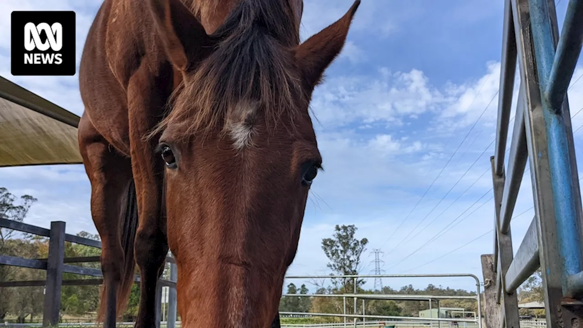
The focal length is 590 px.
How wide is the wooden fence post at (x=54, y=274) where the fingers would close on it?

Around 0.10 metres.

